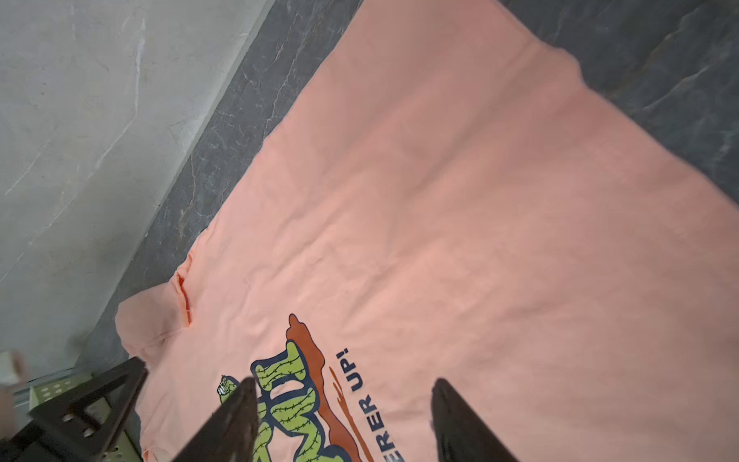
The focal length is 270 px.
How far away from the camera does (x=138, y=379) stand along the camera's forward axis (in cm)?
25.5

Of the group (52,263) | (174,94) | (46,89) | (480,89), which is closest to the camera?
(480,89)

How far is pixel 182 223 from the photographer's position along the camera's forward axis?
1.141 feet

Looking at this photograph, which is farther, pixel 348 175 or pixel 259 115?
pixel 259 115

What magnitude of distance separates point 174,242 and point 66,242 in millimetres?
168

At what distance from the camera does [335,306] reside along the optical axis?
9.39 inches

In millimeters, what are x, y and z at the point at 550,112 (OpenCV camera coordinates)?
(105, -65, 172)

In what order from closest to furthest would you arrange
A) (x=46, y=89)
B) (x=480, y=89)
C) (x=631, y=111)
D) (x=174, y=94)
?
(x=631, y=111) < (x=480, y=89) < (x=46, y=89) < (x=174, y=94)

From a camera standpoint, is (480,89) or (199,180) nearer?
(480,89)

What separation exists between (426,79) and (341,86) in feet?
0.242

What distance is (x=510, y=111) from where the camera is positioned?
0.593 ft

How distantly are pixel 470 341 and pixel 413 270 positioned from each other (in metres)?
0.058

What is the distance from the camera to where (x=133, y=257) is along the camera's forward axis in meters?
0.415

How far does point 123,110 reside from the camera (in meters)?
0.284

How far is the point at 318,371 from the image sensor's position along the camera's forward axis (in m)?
0.247

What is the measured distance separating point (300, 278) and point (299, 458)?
166 mm

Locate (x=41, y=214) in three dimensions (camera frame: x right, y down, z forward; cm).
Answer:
(-41.6, -2.1, 30.7)

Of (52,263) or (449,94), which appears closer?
(449,94)

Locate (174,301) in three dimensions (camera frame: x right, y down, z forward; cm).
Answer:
(-27.7, 9.4, 35.9)

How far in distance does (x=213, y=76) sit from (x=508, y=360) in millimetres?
402

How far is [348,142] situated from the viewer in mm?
232

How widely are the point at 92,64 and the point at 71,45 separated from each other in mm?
19

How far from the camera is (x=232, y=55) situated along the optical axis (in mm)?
313
